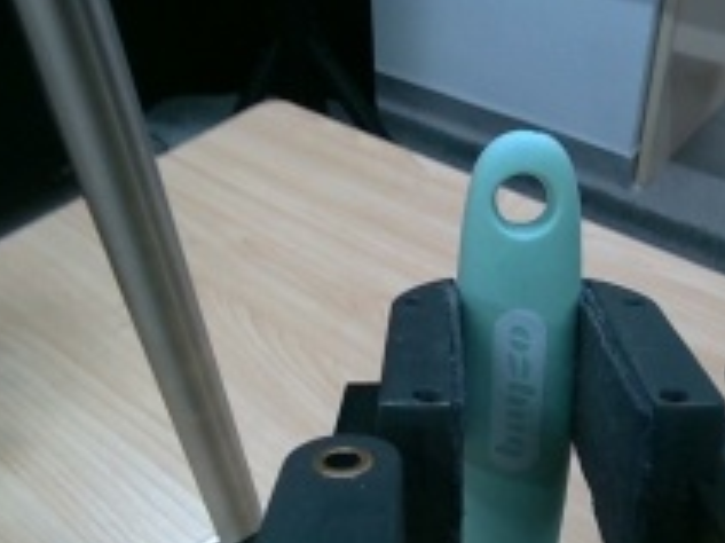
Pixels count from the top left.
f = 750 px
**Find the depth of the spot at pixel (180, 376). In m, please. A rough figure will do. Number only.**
0.23

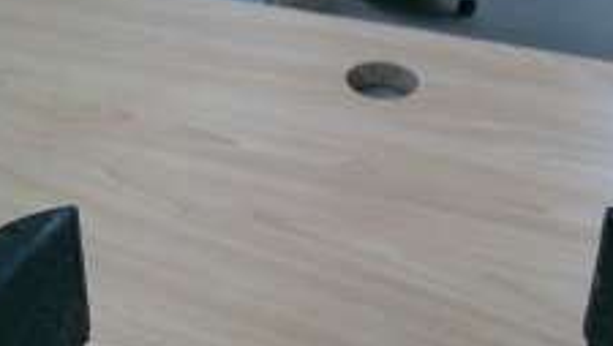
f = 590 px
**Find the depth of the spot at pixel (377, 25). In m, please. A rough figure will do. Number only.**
0.48

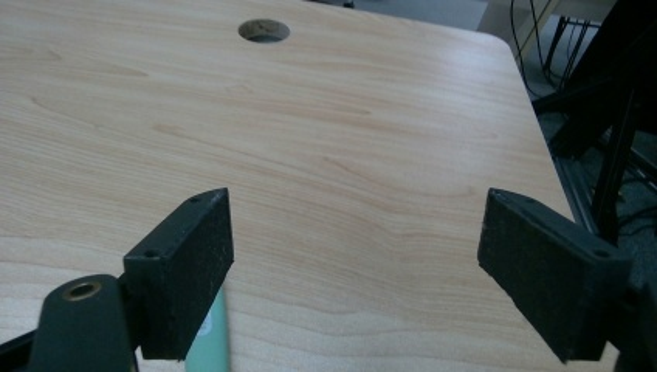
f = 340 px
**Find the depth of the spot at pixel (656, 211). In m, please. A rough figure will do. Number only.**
1.09

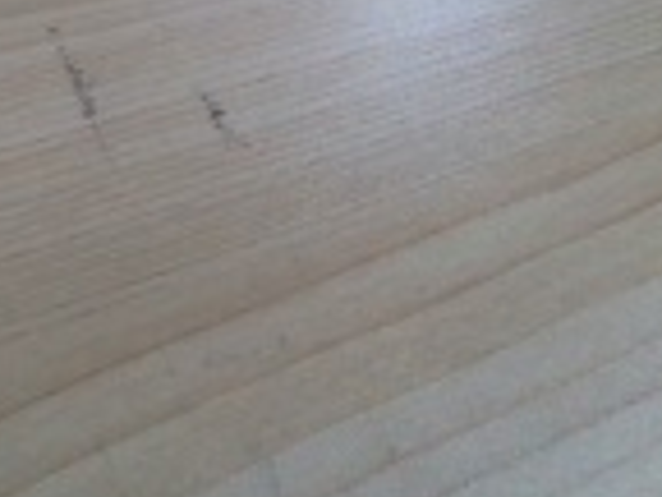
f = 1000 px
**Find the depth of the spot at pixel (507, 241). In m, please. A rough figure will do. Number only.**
0.17

